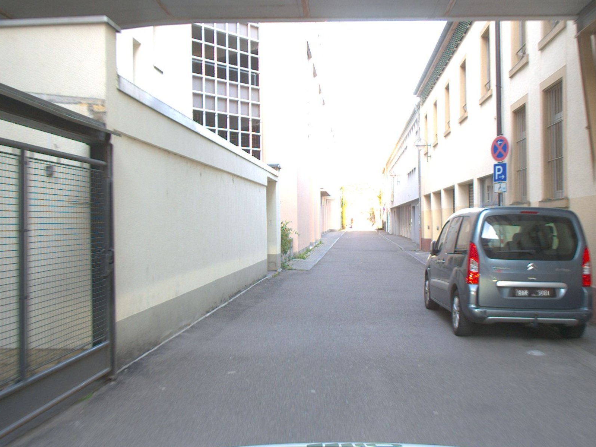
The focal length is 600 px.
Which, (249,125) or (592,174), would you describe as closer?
(592,174)

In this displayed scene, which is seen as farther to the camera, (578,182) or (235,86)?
(235,86)

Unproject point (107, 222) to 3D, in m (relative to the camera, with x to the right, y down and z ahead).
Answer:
(-1.84, -0.01, 5.87)

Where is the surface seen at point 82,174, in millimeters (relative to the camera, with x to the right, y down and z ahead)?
(-2131, -467, 6057)

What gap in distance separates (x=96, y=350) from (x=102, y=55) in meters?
2.73

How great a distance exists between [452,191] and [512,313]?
17.4 metres

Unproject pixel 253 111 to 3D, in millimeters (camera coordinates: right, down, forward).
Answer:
(-1822, -4342, 24489)

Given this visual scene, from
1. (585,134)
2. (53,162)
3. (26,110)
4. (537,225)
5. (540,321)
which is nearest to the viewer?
(26,110)

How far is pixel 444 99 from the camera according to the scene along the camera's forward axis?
24.2 metres

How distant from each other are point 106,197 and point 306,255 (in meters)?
19.1

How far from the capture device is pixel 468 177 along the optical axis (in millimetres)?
19529

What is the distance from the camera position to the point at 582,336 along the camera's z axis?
8194mm

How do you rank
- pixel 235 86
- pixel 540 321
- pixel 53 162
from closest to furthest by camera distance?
pixel 53 162
pixel 540 321
pixel 235 86

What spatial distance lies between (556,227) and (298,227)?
1662cm

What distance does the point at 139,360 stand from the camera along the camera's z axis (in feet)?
22.1

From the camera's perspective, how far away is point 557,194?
1130cm

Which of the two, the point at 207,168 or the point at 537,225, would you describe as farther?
the point at 207,168

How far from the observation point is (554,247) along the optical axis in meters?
7.64

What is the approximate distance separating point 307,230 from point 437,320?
19318 millimetres

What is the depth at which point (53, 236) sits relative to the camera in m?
6.07

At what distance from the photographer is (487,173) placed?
16.7 metres

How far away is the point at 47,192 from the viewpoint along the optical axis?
608 cm

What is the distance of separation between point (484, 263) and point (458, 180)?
45.9 ft
